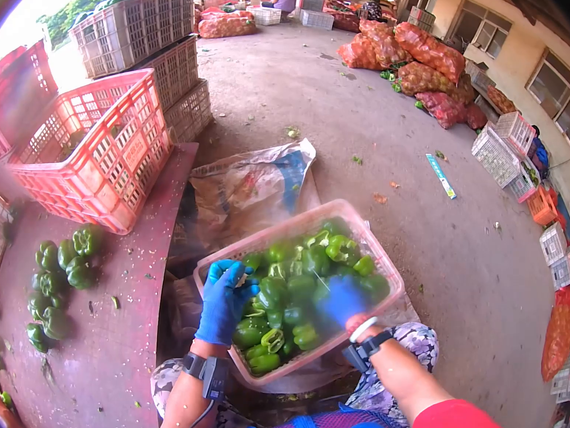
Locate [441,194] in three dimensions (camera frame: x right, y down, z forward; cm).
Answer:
(100.9, -14.0, 120.7)

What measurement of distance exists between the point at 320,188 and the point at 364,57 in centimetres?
191.5

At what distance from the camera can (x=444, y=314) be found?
805mm

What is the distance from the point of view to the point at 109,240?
1.526 feet

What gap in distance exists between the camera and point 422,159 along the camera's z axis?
1334 millimetres

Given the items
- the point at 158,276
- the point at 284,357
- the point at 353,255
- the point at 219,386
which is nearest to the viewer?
the point at 219,386

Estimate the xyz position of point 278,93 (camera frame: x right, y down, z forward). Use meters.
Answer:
(-0.050, -0.877, 1.483)

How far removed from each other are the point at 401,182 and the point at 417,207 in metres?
0.173

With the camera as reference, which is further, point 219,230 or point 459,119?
point 459,119

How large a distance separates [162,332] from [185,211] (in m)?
0.489

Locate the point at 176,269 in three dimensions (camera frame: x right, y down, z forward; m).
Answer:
(-0.382, 0.189, 0.716)

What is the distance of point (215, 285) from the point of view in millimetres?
351

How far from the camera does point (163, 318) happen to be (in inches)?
25.25

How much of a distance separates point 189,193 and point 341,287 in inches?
28.10

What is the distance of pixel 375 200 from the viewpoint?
3.560ft

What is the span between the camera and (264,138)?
1.199 m

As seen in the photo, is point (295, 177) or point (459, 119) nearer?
point (295, 177)

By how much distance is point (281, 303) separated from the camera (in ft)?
1.779

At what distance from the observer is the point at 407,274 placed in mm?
899

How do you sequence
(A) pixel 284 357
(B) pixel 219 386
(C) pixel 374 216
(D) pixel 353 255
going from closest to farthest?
(B) pixel 219 386 < (A) pixel 284 357 < (D) pixel 353 255 < (C) pixel 374 216

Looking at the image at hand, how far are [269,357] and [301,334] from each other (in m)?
0.101

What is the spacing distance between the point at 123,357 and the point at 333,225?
2.398ft

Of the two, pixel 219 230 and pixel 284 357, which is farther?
pixel 219 230
